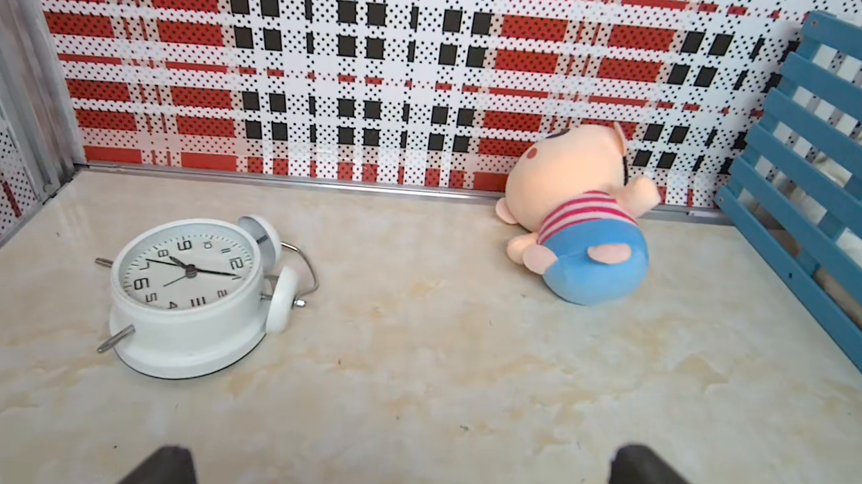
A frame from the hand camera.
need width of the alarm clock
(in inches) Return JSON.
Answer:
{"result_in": 4.6}
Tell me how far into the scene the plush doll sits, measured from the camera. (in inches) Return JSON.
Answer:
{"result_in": 14.6}
